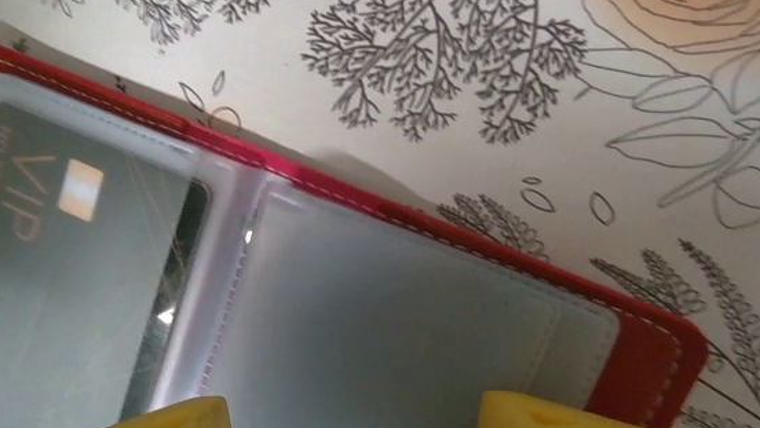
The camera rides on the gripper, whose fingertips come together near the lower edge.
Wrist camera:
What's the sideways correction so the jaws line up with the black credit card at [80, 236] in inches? left by 2.2 inches
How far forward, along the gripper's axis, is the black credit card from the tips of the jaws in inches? 1.1 inches
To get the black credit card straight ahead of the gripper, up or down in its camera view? up
